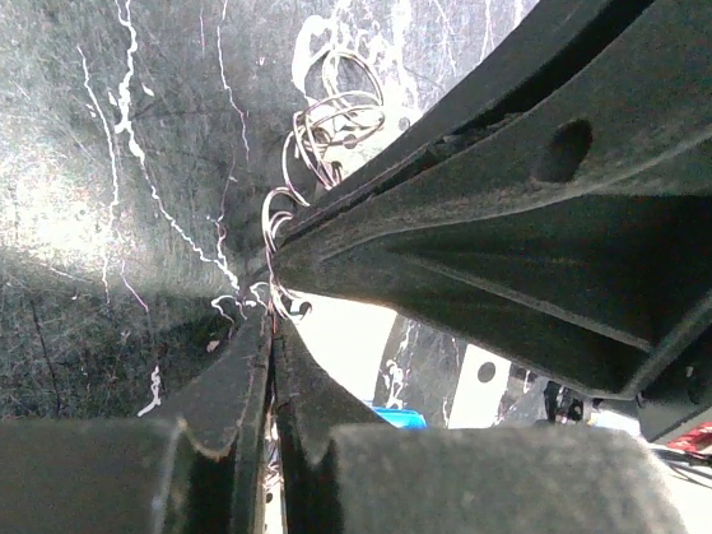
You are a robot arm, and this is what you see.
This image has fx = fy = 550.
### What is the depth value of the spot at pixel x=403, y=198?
about 10.1 centimeters

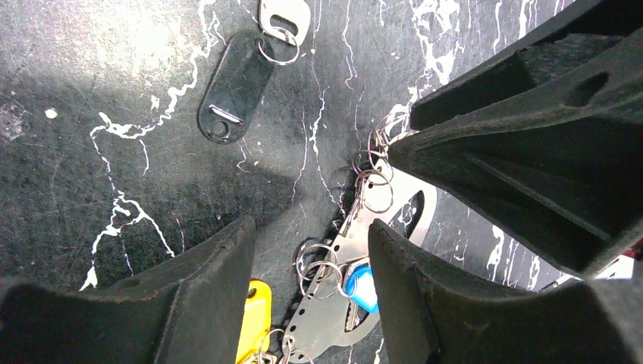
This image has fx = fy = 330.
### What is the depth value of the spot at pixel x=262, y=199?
about 15.7 centimeters

